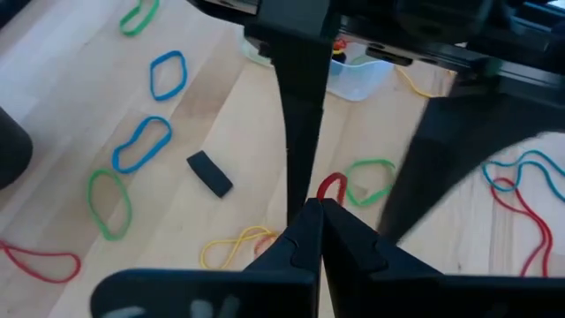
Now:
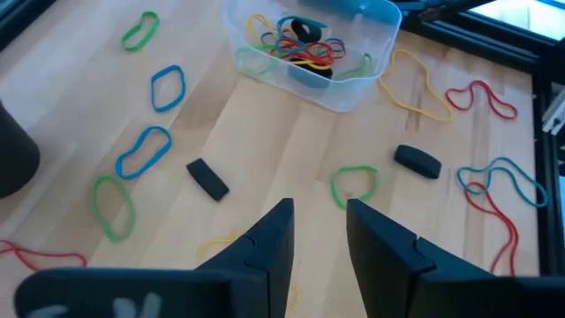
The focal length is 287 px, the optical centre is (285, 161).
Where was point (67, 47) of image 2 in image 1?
[61, 31]
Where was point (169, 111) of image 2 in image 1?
[170, 100]
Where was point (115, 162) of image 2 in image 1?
[111, 154]
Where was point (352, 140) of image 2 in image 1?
[367, 132]
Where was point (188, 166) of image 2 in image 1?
[189, 159]
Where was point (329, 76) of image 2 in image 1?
[343, 60]
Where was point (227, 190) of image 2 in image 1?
[231, 185]
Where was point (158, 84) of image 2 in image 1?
[158, 71]
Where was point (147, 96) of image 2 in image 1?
[146, 84]
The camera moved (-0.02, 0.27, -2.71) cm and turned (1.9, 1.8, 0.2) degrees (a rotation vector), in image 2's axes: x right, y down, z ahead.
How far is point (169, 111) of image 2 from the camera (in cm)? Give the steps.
Match in image 1: (170, 100)
Lens distortion: small
Without the rotation = (170, 100) rotated by (-1.9, -1.8, -0.2) degrees = (160, 110)
Shift in x = 160 - 169 = -9 px, too small to triangulate
Depth by eye ≈ 35.5 cm
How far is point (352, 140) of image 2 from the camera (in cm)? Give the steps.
Match in image 1: (367, 132)
Lens distortion: small
Without the rotation = (367, 132) rotated by (-1.9, -1.8, -0.2) degrees = (357, 142)
Shift in x = 357 - 352 = 5 px, too small to triangulate
Depth by eye ≈ 37.0 cm
